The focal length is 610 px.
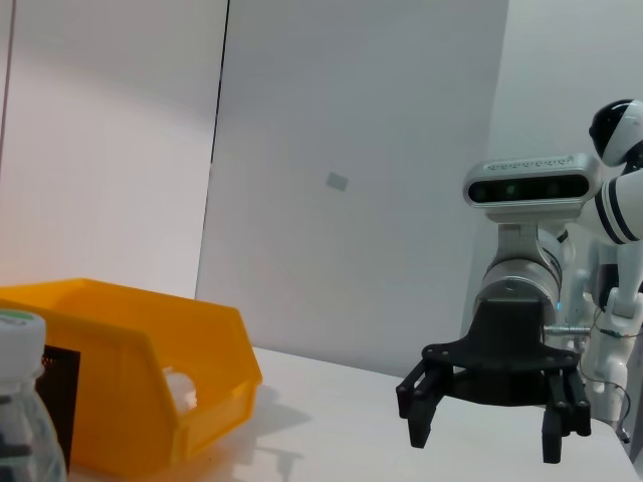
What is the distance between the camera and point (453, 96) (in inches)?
33.01

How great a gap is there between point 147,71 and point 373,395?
475mm

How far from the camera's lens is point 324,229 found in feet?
2.890

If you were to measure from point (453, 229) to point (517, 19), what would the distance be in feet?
5.939

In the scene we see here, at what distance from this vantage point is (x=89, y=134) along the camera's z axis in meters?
0.648

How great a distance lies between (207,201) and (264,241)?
0.109m

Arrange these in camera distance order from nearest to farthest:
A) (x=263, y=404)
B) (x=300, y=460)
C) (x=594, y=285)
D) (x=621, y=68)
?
1. (x=300, y=460)
2. (x=263, y=404)
3. (x=594, y=285)
4. (x=621, y=68)

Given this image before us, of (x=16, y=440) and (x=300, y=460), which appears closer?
(x=16, y=440)

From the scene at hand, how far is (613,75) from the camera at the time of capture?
7.525ft

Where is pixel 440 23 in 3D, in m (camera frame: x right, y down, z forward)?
(0.171, -0.300, 0.839)

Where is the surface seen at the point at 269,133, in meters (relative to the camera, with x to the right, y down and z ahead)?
(-0.066, -0.163, 0.898)

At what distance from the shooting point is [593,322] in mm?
2044

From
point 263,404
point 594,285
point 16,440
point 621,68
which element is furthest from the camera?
point 621,68

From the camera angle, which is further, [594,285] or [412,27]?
[594,285]

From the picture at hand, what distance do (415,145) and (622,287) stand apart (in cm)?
112.7

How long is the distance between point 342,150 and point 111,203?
33.3 centimetres

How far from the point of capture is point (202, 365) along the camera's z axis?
0.565 m

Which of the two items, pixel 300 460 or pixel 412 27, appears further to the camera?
pixel 412 27

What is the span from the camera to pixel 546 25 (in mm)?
2326

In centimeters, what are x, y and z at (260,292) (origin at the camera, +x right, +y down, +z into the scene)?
(-8.0, 7.3, 90.5)

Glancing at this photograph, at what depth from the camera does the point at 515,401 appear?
396 mm

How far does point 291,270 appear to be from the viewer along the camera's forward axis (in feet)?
2.930

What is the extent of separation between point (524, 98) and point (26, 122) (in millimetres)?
2146
